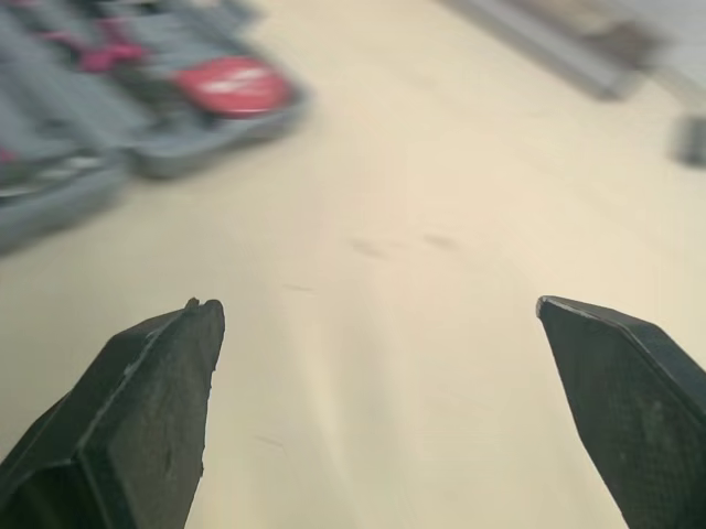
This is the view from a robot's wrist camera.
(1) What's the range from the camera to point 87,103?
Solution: 9.3 in
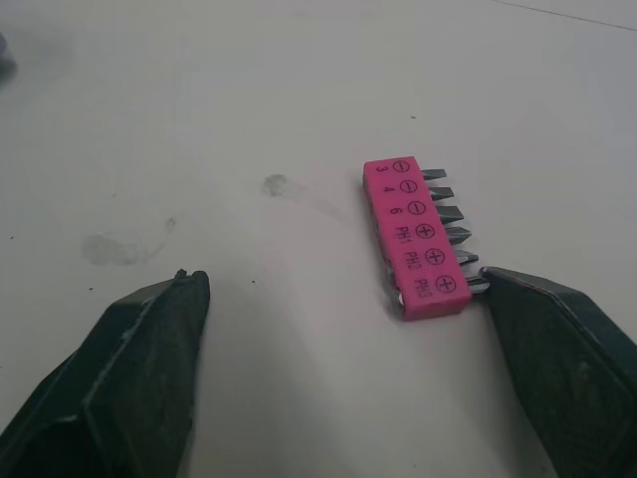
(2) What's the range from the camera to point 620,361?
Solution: 2.2 in
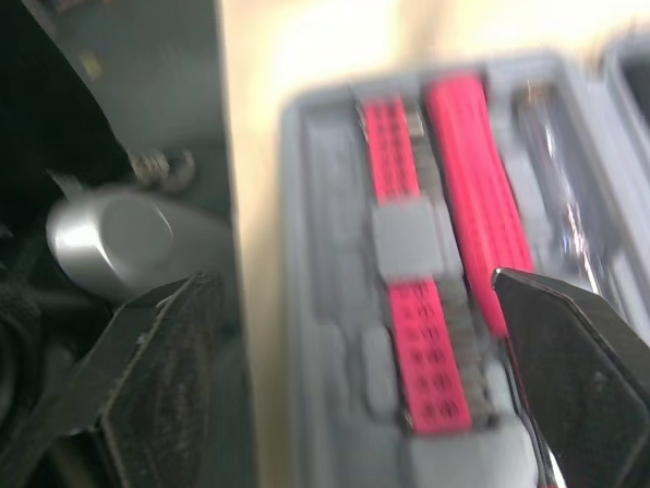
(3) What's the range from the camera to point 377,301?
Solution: 5.7 in
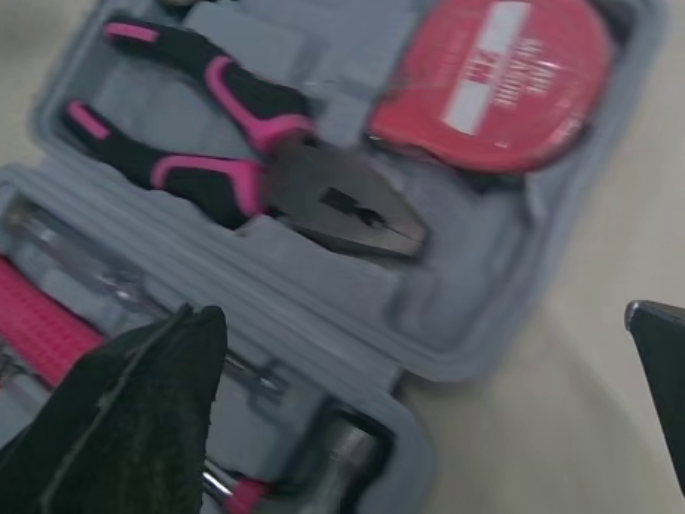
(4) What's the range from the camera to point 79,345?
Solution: 7.7 in
